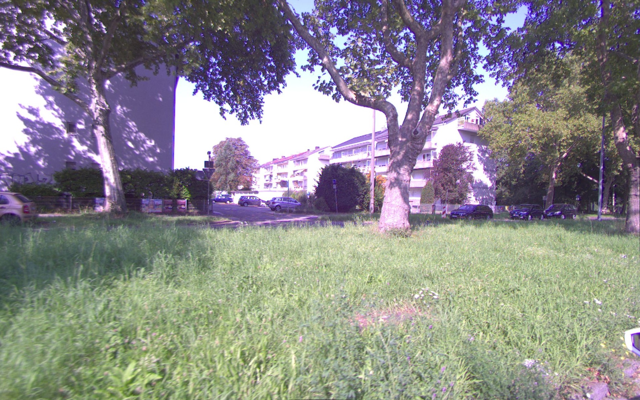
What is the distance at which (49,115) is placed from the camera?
23.3 meters

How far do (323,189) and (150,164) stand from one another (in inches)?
577

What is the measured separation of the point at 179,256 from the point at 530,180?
229ft

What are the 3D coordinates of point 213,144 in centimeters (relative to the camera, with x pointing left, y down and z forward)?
(2440, -1233, 7316)

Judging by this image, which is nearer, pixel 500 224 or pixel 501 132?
pixel 500 224

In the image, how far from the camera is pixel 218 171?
73.1 m

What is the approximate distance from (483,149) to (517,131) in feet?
56.5

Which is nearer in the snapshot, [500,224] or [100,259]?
[100,259]

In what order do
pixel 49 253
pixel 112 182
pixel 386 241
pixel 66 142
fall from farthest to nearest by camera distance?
pixel 66 142
pixel 112 182
pixel 386 241
pixel 49 253

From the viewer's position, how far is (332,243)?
6791 millimetres

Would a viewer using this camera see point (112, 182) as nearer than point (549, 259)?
No

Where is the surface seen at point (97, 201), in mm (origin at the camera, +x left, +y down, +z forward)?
(14170, -53, 20659)

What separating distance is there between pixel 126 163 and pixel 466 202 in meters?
45.1

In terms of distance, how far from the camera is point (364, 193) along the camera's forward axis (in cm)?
3186

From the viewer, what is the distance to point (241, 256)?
199 inches

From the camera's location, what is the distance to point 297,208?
97.5 feet

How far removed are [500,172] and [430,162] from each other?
33.5 meters

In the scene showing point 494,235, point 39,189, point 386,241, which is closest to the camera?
point 386,241

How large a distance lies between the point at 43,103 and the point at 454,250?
28.8 metres

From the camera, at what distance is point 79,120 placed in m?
24.1

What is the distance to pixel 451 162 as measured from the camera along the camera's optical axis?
131ft

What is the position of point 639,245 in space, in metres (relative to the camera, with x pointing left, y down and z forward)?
(-7.21, 0.93, 7.45)

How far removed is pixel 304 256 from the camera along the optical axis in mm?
5552
